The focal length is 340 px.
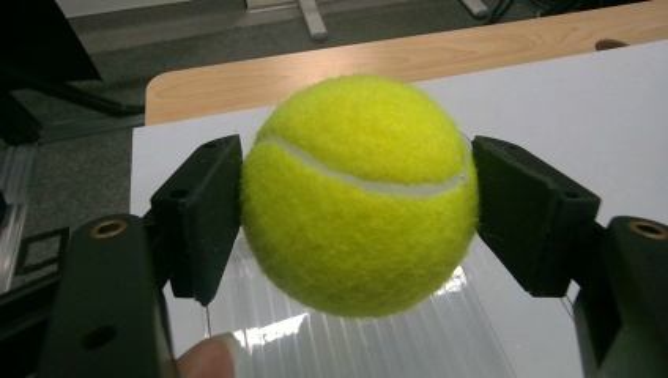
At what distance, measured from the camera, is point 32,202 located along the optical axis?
1.022 metres

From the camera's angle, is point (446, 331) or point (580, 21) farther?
point (580, 21)

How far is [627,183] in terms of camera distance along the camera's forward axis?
28.1 centimetres

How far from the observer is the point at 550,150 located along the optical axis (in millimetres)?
297

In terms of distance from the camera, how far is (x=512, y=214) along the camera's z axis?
0.279 ft

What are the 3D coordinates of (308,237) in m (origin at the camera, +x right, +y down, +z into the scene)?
(-0.005, 0.010, 0.069)

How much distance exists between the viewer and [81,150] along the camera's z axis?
113.8 centimetres

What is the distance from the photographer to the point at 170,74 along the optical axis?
14.84 inches

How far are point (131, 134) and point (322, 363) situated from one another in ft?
4.100

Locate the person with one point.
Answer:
[213, 358]

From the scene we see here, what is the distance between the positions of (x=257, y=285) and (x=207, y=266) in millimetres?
149

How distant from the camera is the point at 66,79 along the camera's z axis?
1.133m

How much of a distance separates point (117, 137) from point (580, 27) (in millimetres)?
1304

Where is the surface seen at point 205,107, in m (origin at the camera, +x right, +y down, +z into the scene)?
(-0.132, -0.084, 0.351)

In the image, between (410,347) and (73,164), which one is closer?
(410,347)

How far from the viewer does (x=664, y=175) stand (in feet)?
0.945

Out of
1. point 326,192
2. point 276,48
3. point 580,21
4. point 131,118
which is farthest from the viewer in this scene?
point 276,48

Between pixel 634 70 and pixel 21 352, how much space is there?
514 mm
